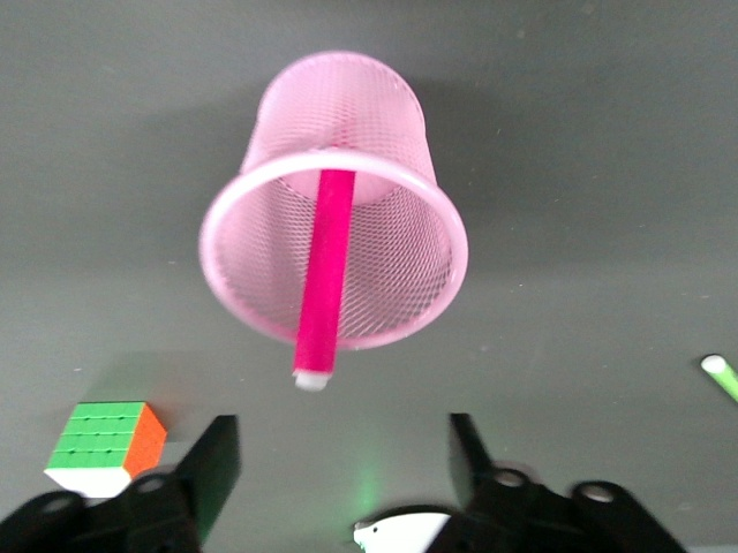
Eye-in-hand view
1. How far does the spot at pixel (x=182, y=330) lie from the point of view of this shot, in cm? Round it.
32 centimetres
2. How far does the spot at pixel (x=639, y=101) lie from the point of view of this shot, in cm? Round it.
21 centimetres
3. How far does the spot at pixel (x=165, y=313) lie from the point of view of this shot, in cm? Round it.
31 centimetres
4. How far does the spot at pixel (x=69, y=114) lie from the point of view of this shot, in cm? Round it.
21 centimetres
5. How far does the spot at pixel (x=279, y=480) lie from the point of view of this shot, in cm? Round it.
52 centimetres
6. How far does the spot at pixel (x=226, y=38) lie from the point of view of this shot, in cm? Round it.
19 centimetres
